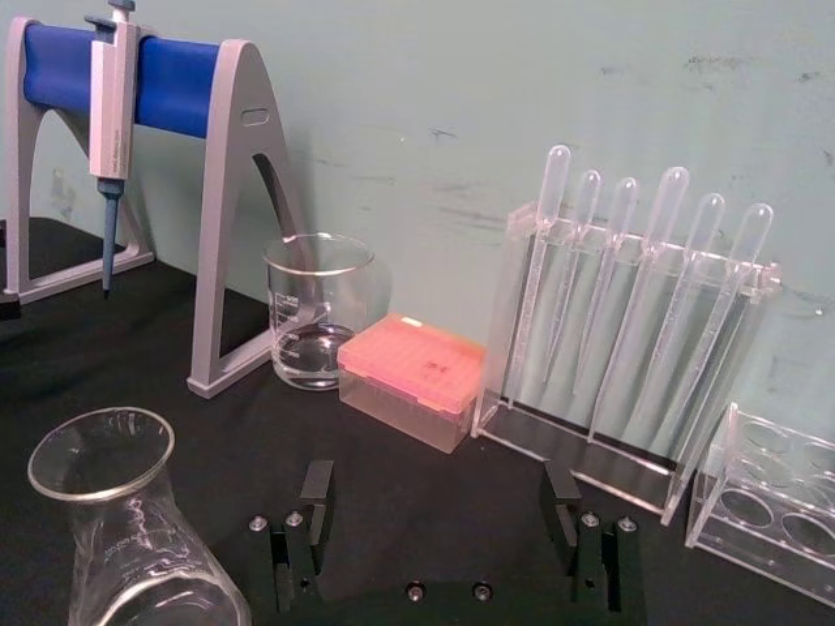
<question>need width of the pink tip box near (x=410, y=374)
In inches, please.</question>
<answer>approximately 4.6 in</answer>
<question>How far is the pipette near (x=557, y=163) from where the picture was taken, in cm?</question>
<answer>approximately 34.5 cm</answer>
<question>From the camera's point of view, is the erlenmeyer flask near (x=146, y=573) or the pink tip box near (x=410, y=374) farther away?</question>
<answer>the pink tip box</answer>
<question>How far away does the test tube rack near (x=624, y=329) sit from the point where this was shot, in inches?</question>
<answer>approximately 15.1 in</answer>
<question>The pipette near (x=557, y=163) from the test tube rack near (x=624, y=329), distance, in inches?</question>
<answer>approximately 5.2 in</answer>
